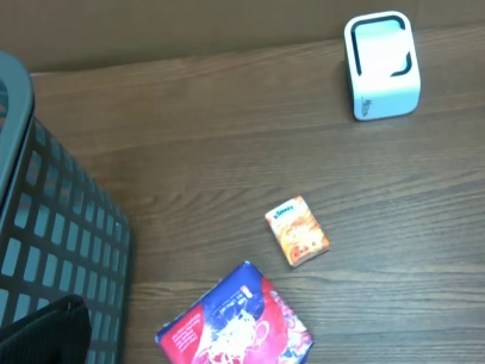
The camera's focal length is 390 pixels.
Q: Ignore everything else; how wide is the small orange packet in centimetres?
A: 5.4 centimeters
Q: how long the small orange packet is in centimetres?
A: 7.6 centimeters
